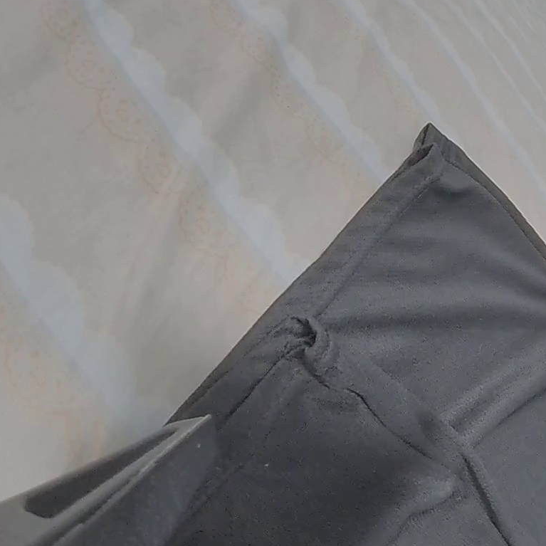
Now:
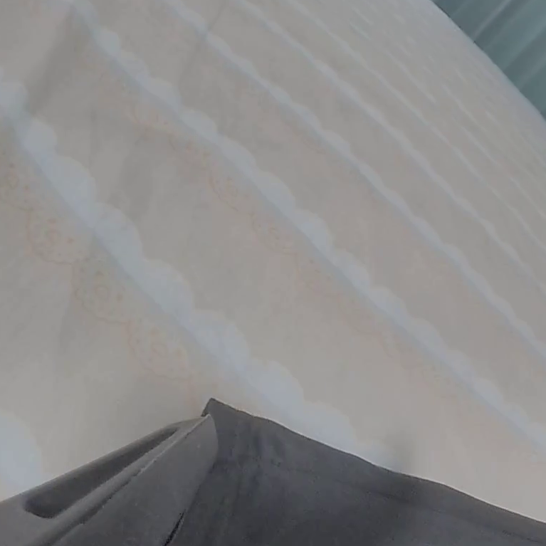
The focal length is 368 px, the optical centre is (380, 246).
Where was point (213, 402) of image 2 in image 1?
[428, 126]
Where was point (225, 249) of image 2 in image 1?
[426, 65]
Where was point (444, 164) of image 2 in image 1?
[537, 74]
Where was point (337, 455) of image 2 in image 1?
[483, 177]
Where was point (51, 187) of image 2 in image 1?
[341, 2]
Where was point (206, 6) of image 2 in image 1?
out of view
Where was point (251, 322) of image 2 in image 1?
[440, 104]
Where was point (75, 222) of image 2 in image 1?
[356, 23]
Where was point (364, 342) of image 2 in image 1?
[491, 142]
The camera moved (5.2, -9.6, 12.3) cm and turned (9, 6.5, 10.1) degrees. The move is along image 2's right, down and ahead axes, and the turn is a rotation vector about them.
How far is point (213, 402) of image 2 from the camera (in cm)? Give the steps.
Match in image 1: (428, 126)
Lens distortion: too large to triangulate
Depth ~ 11.6 cm
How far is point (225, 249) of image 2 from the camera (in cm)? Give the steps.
Match in image 1: (426, 65)
Lens distortion: too large to triangulate
Depth ~ 15.5 cm
